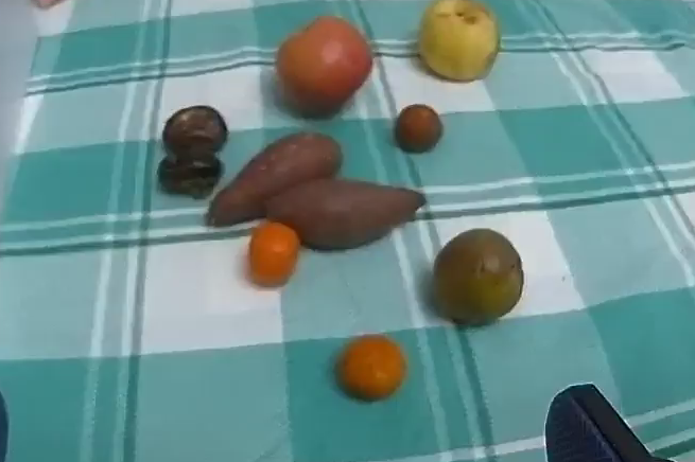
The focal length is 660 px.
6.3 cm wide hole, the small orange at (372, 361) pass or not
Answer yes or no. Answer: yes
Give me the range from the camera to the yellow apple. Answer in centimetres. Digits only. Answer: 45.6
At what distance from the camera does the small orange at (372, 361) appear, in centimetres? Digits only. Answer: 30.0
